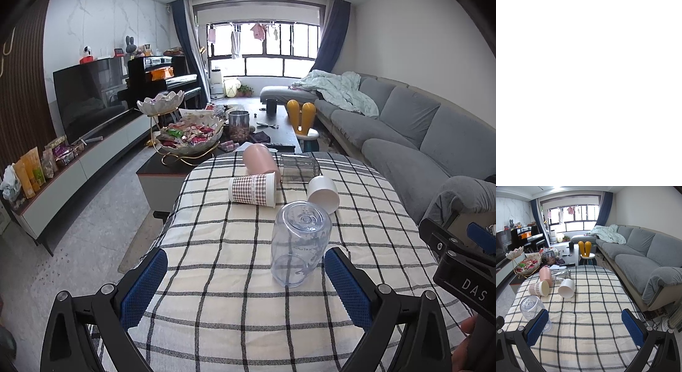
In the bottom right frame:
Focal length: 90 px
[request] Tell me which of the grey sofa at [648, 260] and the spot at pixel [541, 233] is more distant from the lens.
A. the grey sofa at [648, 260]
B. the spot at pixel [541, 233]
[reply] B.
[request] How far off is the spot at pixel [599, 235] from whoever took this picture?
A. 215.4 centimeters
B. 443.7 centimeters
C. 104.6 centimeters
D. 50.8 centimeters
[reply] A.
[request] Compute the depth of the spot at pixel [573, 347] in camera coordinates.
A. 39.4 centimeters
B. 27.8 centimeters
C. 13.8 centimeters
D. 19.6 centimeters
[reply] D.
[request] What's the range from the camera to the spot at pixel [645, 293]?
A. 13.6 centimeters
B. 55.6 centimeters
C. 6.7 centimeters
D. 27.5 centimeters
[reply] B.
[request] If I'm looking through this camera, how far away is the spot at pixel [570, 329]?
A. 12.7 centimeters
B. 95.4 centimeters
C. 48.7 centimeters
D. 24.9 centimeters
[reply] D.
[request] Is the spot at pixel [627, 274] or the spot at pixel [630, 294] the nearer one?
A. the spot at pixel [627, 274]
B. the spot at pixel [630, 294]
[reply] A.
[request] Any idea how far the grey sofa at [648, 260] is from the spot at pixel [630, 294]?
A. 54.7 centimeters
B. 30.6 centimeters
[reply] A.
